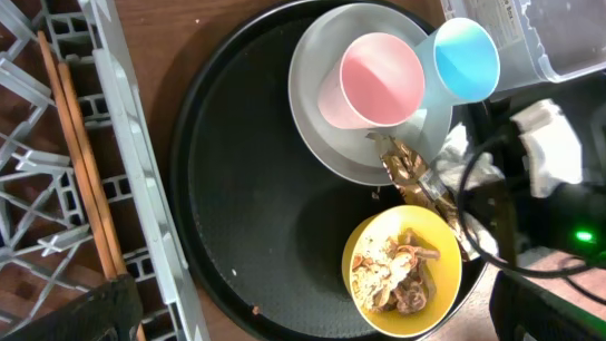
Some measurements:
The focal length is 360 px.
Find the depth of the surface at x=191, y=110. I need it in m. No need to be exact. Leave out the unit.
Answer: 0.32
please estimate depth for the surface at x=184, y=227
I need it in m. No need to be exact. Leave out the unit.
Answer: 0.31
Between the surface at x=448, y=304 and the surface at x=59, y=272, what's closest to the camera?
Answer: surface at x=59, y=272
